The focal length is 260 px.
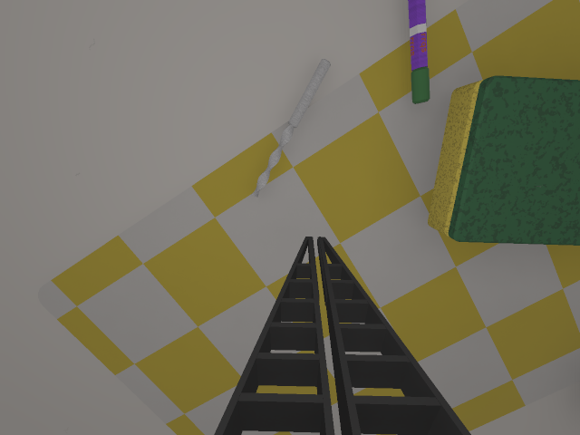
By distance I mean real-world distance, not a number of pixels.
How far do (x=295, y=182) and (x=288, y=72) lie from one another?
0.053m

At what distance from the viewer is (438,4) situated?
0.393ft

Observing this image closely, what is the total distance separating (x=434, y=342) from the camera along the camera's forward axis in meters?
0.169

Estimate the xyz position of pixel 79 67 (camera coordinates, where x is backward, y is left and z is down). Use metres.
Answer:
(-0.122, 0.098, -0.070)

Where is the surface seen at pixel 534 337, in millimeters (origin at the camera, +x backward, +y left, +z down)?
(-170, -158, 78)

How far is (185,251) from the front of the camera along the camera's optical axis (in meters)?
0.148

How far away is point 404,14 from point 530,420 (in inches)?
10.94

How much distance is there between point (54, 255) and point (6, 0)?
4.74 inches

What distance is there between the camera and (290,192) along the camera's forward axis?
140 mm

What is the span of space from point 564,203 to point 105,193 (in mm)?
222

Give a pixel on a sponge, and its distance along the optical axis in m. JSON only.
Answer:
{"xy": [510, 163], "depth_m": 0.114}

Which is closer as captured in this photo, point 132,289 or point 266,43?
point 266,43

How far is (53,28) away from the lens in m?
0.118

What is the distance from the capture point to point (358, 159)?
5.38 inches

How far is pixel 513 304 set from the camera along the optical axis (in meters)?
0.163

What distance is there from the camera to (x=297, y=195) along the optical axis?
0.462 ft

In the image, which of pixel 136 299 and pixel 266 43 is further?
pixel 136 299
